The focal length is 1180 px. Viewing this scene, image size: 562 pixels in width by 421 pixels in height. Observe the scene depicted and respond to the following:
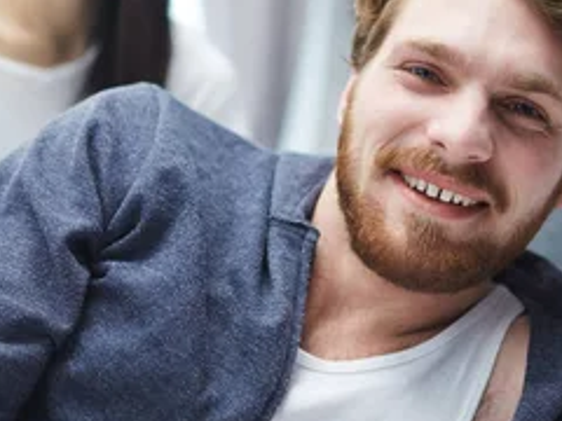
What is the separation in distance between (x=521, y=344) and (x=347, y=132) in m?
0.30

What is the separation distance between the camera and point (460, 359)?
1.26 meters

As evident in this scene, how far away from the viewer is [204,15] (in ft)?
9.52

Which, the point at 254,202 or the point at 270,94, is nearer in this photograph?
the point at 254,202

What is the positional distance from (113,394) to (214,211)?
0.24 meters

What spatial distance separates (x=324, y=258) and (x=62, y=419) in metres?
0.34

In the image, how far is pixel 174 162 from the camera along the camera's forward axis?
48.8 inches

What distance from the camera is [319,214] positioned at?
1.34m

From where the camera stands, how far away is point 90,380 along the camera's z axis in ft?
3.68

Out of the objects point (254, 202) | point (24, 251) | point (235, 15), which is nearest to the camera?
point (24, 251)

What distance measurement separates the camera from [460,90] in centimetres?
124

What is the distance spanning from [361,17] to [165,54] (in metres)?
0.78

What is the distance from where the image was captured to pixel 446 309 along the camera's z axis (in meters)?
1.30

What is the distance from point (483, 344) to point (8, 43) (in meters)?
1.23

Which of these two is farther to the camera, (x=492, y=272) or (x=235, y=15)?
(x=235, y=15)

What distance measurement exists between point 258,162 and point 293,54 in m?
1.69

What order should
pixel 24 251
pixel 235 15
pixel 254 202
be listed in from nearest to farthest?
pixel 24 251, pixel 254 202, pixel 235 15

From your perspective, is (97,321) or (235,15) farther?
(235,15)

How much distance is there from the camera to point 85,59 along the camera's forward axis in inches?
85.7

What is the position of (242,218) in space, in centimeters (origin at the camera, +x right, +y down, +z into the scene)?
(-4, 1, 128)

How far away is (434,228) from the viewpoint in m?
1.20

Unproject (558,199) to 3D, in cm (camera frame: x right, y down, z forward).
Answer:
(31, -1, 134)

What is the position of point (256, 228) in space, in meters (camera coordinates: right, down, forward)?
(-0.03, 0.02, 1.27)
